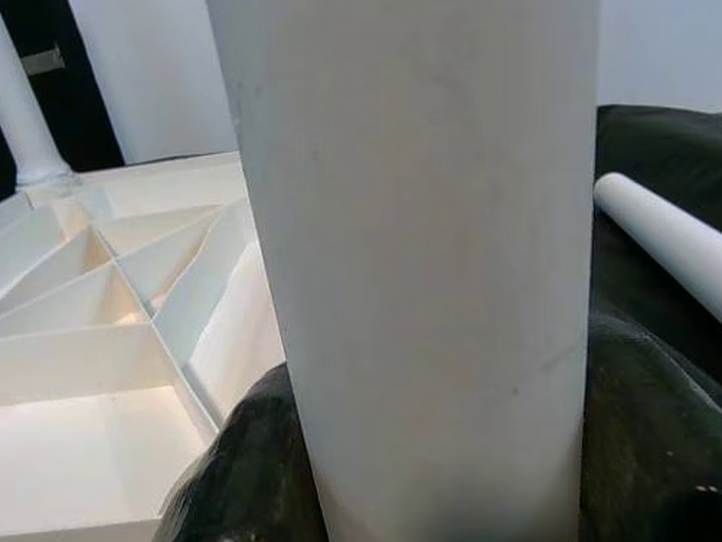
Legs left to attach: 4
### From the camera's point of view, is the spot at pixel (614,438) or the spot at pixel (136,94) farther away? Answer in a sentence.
That's the spot at pixel (136,94).

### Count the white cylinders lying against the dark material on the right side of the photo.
There is one.

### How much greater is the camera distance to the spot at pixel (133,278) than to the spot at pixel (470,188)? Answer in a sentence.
The spot at pixel (133,278) sits 26.5 centimetres further back.

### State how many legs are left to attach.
4 legs

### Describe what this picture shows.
A large pale post-like object fills the middle of the view between dark gripper fingers, with a white ribbed structure on the left and a white cylinder on dark material at the right.

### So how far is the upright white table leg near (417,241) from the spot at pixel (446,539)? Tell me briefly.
About 3.4 centimetres, straight-line.

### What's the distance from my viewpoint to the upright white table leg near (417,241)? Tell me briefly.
Looks like 5.4 centimetres.

